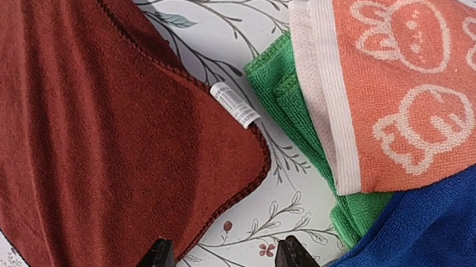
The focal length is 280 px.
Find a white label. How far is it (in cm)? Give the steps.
Location: (230, 100)
Edge pixels: (214, 84), (252, 122)
Apparent size = √((252 − 214)² + (122 − 84)²) = 54 px
True size ≈ 2.3 cm
Depth = focal length × true size / apparent size = 280 × 2.3 / 54 = 11.9 cm
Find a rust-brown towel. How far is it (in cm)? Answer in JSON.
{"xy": [96, 152], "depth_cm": 18.3}
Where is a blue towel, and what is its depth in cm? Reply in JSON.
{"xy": [421, 254], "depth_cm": 10.7}
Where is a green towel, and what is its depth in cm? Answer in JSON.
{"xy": [270, 72], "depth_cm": 15.6}
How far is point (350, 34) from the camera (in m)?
0.138
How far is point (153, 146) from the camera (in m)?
0.180
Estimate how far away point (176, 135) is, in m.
0.177
